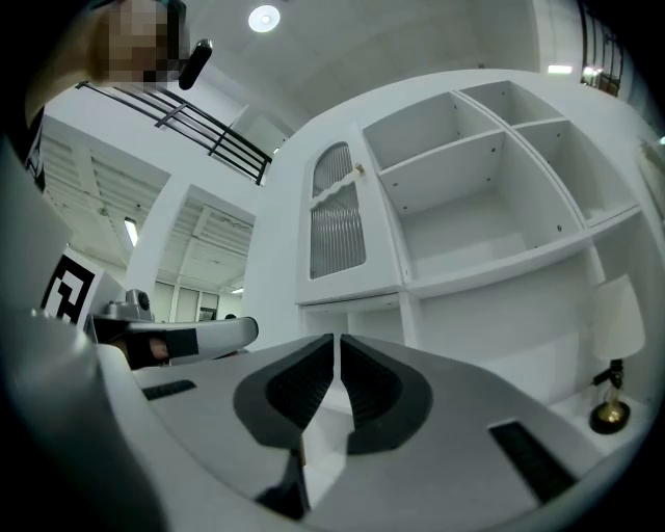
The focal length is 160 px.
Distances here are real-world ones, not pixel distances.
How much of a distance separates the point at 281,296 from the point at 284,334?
0.741ft

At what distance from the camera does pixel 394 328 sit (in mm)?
479

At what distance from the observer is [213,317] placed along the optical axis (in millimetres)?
5368

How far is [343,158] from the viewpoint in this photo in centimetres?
49.2

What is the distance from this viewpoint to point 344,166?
47.6 centimetres

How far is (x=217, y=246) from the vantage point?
8.163 feet

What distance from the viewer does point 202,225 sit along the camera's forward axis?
1820 millimetres

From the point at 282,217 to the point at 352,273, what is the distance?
1067 millimetres

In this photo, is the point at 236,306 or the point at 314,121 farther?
the point at 236,306

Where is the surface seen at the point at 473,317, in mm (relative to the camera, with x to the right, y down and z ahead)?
(399, 158, 347)

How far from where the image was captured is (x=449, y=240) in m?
0.443

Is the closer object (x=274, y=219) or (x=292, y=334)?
(x=292, y=334)

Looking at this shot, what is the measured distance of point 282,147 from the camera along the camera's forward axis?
218.3cm

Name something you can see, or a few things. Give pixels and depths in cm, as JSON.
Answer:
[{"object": "cabinet door", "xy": [338, 223], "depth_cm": 42.3}]

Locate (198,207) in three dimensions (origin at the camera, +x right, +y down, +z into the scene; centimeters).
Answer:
(-164.5, -67.1, 151.3)

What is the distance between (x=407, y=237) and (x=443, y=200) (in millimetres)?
186

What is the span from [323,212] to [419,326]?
415 mm

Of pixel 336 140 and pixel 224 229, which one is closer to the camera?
pixel 336 140
